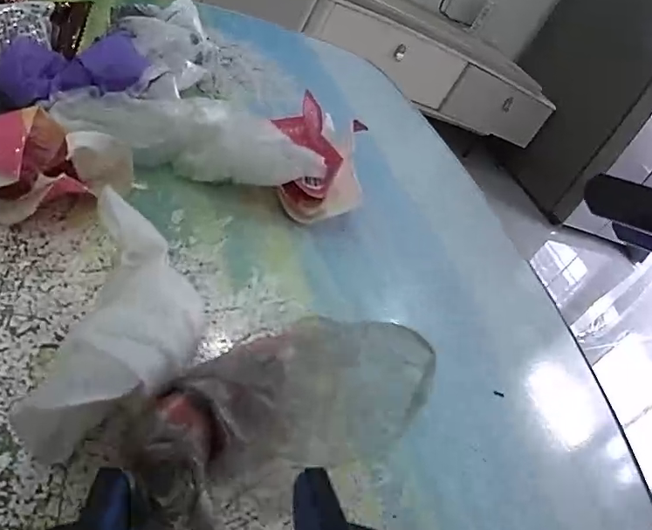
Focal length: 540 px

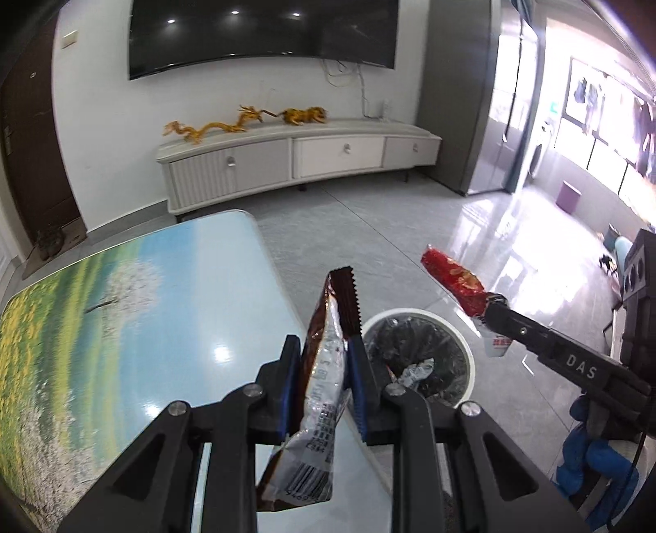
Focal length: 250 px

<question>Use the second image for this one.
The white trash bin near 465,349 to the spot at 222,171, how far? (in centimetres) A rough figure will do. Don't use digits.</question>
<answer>one hundred twelve centimetres</answer>
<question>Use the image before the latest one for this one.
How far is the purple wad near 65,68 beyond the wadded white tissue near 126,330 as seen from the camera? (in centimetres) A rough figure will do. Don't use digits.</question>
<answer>eight centimetres</answer>
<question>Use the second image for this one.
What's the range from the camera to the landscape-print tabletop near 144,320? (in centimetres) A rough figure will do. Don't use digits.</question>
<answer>twenty-one centimetres</answer>
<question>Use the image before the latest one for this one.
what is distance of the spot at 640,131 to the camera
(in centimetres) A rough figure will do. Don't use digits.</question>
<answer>one hundred seventy-six centimetres</answer>
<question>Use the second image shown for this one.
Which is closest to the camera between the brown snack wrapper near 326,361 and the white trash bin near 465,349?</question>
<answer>the brown snack wrapper</answer>
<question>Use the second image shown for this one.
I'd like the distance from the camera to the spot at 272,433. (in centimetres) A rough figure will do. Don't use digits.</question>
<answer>six centimetres</answer>
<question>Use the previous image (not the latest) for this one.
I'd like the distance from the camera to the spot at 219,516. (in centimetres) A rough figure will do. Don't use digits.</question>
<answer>thirteen centimetres</answer>
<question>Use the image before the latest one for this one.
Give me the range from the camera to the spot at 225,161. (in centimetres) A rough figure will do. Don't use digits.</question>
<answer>twenty-one centimetres</answer>
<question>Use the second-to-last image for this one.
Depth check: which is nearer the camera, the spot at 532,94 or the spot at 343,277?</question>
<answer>the spot at 343,277</answer>
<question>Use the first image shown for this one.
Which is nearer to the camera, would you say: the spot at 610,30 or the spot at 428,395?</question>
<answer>the spot at 428,395</answer>
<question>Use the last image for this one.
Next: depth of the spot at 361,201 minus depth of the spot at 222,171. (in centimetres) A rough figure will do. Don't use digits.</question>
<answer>thirty-nine centimetres</answer>
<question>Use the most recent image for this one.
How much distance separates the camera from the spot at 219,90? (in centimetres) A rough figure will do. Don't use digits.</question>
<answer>ninety-four centimetres</answer>
